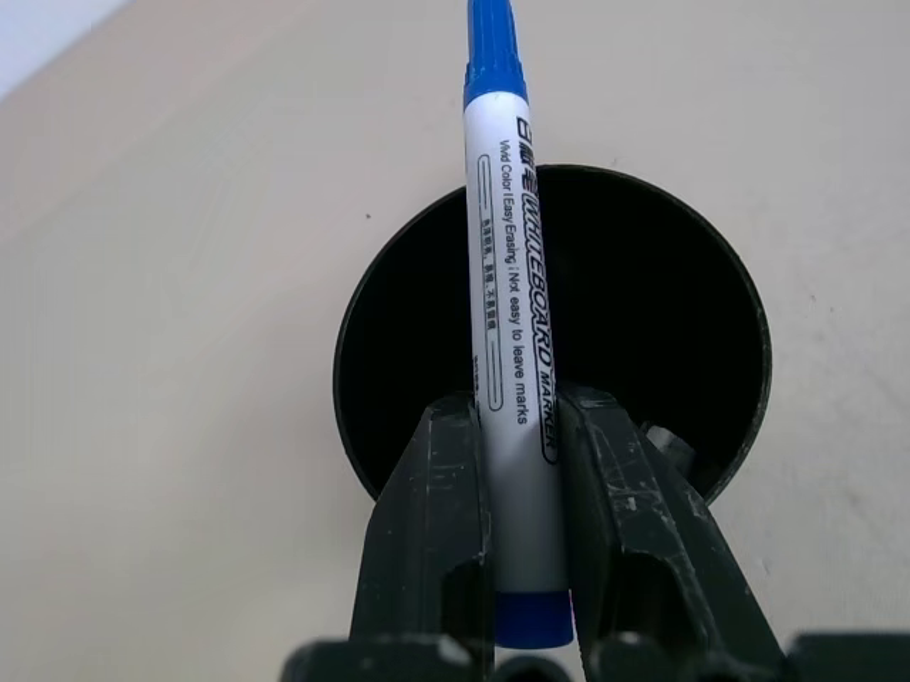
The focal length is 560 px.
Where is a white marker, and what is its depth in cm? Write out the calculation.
Pixel: (509, 284)
Edges: (470, 327), (548, 321)
Span in the image = sqrt((548 - 470)^2 + (327 - 321)^2) = 78 px
Physical span: about 1.3 cm
Distance = focal length * physical span / span in the image = 560 * 1.3 / 78 = 9.3 cm
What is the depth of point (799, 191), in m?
0.220
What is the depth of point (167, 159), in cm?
35.4
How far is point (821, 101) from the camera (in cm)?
23.0
